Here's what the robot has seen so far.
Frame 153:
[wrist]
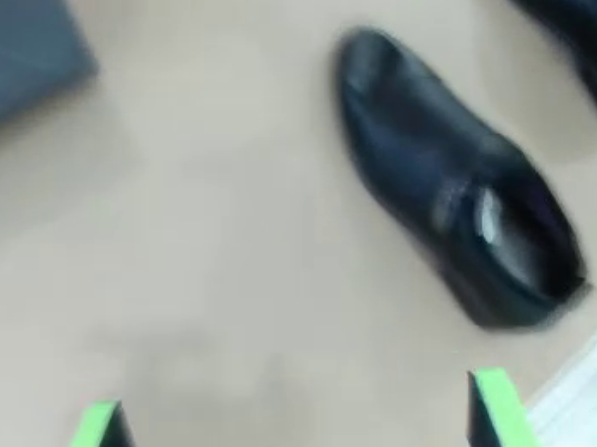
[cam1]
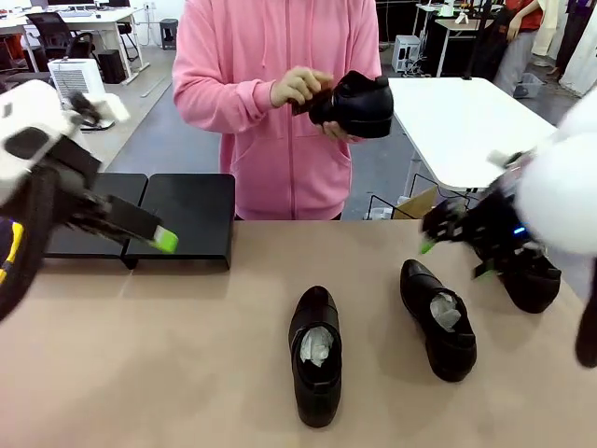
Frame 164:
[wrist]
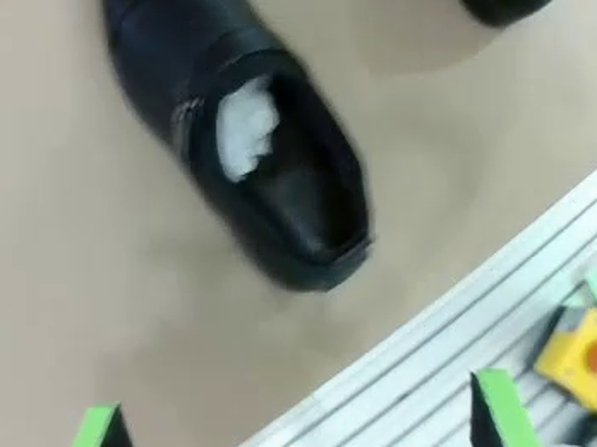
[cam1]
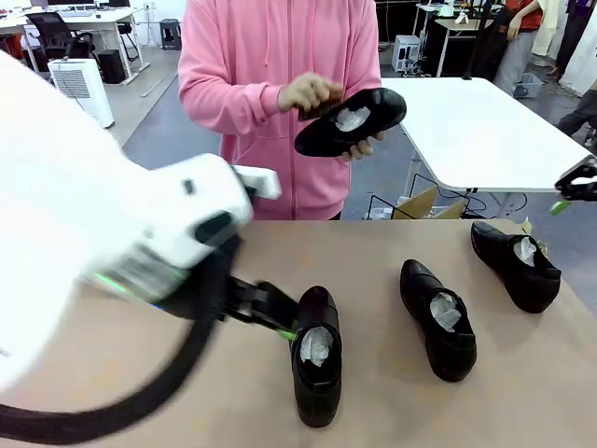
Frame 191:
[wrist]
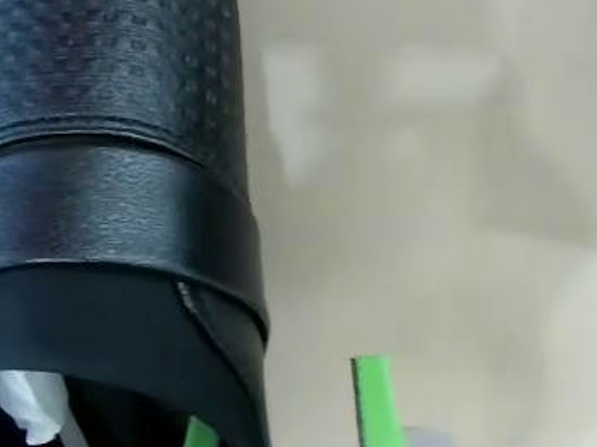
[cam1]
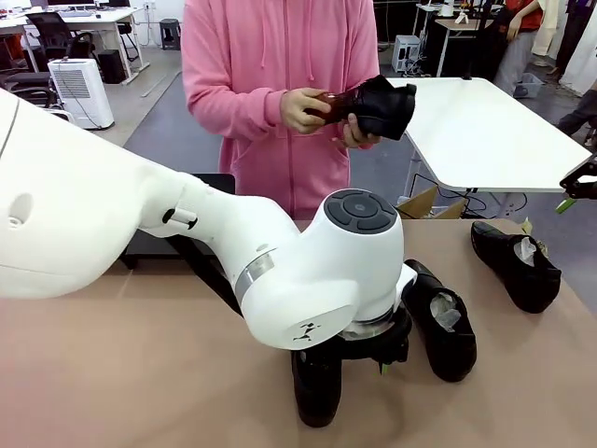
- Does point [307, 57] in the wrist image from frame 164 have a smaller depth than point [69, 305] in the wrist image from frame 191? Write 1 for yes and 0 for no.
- 0
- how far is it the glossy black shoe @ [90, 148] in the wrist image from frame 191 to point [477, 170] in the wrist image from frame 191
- approx. 12.5cm
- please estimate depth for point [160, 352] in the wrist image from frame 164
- approx. 37.7cm
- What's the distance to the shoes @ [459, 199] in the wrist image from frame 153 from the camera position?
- approx. 40.7cm
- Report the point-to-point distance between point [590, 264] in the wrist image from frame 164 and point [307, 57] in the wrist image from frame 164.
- approx. 38.1cm
